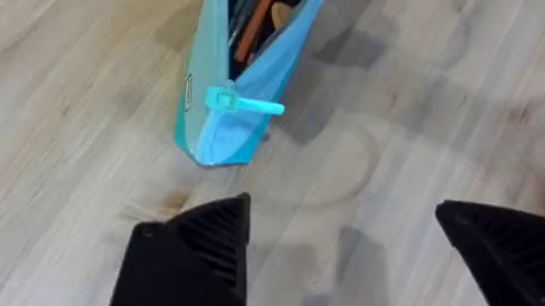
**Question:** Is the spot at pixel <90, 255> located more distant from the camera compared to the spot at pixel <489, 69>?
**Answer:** No.

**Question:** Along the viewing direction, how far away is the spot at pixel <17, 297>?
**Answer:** 340 mm.

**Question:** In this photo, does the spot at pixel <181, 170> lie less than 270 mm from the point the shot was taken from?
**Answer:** No.

